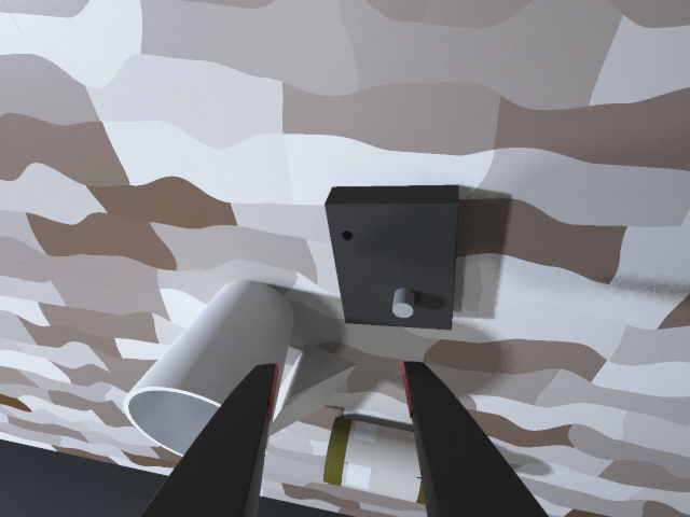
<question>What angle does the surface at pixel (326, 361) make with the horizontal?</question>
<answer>about 90°</answer>
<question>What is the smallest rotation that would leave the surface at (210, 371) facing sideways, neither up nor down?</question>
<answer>about 7°</answer>
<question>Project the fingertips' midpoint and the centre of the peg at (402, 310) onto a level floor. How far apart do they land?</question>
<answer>about 0.038 meters</answer>
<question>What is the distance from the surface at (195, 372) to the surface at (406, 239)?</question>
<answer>about 0.127 meters</answer>
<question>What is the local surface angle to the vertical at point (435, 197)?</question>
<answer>about 0°</answer>
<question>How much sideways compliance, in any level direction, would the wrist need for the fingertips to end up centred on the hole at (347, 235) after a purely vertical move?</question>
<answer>about 0.013 meters</answer>
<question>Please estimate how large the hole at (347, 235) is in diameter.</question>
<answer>about 0.006 meters</answer>
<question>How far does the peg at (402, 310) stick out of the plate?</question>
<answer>about 0.012 meters</answer>
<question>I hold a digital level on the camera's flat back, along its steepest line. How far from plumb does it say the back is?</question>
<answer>about 50°</answer>
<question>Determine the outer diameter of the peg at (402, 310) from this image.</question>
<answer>about 0.011 meters</answer>
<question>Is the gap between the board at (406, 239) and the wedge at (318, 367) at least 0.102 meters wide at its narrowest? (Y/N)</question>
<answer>N</answer>
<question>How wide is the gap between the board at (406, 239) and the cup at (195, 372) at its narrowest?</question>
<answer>about 0.041 meters</answer>
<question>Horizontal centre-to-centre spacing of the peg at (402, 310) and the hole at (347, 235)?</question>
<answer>about 0.050 meters</answer>
